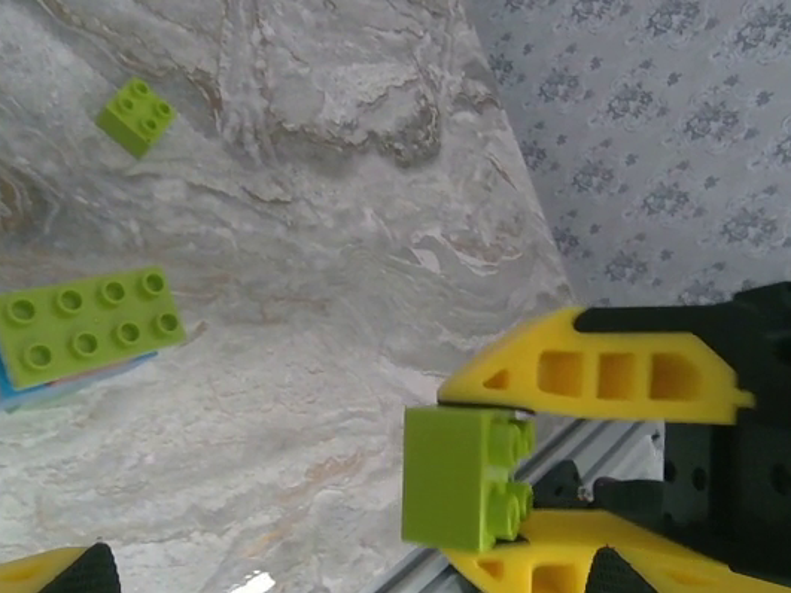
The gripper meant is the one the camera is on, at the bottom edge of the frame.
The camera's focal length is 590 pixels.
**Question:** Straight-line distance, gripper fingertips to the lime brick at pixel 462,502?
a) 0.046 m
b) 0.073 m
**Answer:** a) 0.046 m

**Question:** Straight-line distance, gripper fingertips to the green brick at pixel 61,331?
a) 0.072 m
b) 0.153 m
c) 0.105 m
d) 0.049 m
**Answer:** b) 0.153 m

